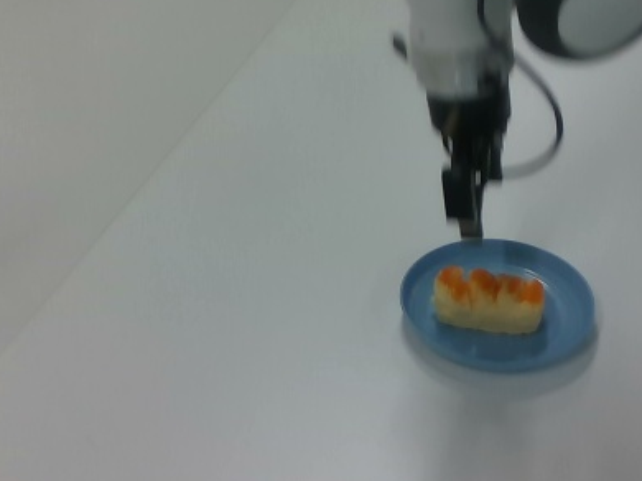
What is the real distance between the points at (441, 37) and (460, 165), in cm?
13.1
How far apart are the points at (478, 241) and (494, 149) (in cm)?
9.4
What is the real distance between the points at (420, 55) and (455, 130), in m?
0.082
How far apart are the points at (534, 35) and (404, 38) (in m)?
0.171
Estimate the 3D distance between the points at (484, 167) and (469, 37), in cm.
14.8
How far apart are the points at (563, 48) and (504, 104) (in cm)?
14.8
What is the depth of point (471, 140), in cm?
90.6
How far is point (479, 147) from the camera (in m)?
0.929
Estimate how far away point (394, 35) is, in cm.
93.6
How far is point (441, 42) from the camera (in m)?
0.840
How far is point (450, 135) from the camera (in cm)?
91.1
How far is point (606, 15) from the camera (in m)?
0.726
